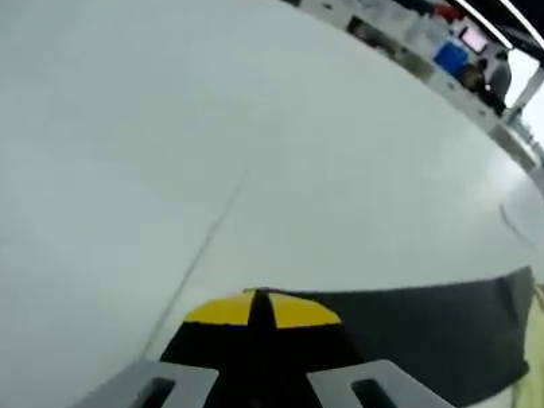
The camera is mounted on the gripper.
The spot at 450,7 — depth?
400.7 centimetres
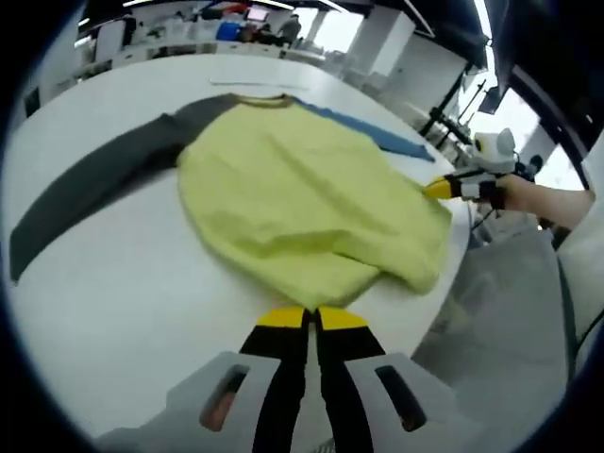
The spot at 375,87 — depth?
297.2 centimetres
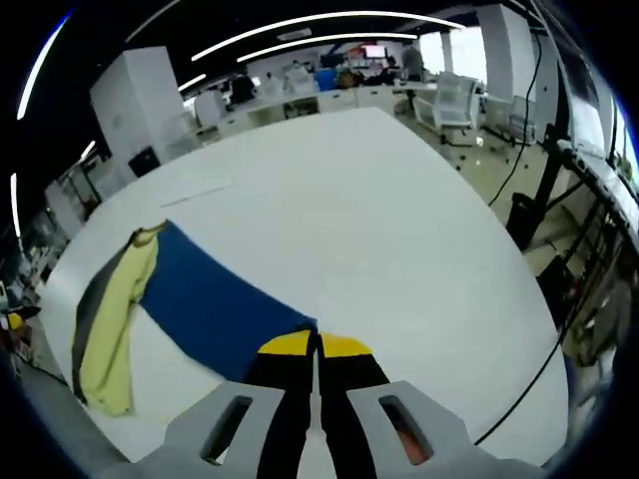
The spot at 271,70 — depth?
589.4 centimetres
